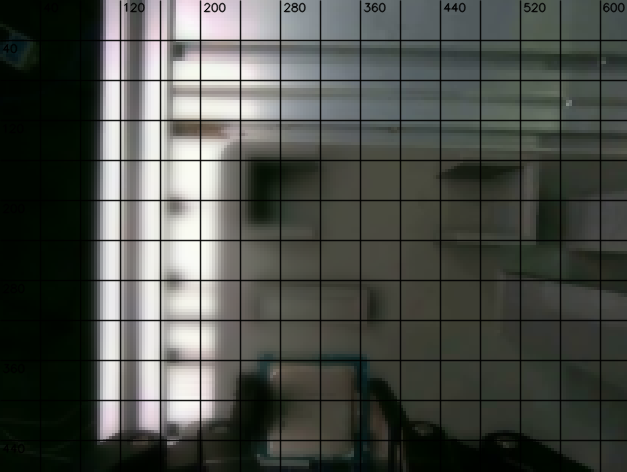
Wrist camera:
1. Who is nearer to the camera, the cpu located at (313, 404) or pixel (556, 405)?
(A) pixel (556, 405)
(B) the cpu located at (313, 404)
B
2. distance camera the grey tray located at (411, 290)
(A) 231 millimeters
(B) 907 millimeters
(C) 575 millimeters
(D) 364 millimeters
A
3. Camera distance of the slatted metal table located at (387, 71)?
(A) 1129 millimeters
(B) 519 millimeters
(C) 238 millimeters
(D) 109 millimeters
C
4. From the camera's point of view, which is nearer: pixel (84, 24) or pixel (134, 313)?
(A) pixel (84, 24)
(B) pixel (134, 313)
B
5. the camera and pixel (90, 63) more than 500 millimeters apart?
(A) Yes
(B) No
A
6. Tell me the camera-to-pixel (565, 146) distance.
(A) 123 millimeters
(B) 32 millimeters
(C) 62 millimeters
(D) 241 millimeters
D
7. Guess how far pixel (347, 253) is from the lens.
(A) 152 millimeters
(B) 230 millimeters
B
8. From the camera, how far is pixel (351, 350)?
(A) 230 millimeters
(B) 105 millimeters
A
